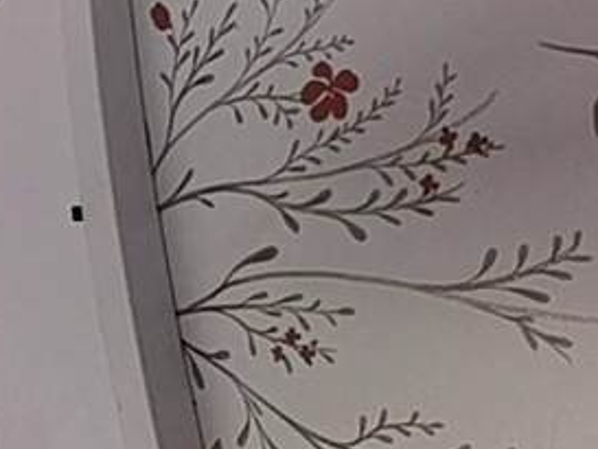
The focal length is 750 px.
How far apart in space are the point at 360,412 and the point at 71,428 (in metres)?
0.114

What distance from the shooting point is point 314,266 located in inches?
6.63

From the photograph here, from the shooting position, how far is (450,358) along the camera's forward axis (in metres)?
0.147

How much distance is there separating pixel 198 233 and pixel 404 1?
0.079 metres

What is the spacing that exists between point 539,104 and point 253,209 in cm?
7.5

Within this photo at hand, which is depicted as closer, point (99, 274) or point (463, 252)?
point (463, 252)

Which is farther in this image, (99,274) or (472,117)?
(99,274)

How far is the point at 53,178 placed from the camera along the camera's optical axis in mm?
232

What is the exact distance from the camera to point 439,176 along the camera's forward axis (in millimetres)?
148

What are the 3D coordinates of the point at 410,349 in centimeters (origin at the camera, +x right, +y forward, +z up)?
(2.3, 15.3, -2.6)

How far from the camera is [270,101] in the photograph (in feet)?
0.576

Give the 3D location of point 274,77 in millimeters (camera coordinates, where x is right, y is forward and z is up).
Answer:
(-6, 174, 35)

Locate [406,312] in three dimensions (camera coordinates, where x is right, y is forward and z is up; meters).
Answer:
(0.022, 0.154, -0.018)

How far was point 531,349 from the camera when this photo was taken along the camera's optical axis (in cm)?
13.7

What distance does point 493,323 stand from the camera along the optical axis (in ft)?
0.463

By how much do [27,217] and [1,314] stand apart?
0.040 m

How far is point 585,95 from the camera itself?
12.8 centimetres

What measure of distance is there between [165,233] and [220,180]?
0.081 feet

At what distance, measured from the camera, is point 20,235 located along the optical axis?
0.246 meters

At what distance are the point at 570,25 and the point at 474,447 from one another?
0.085m
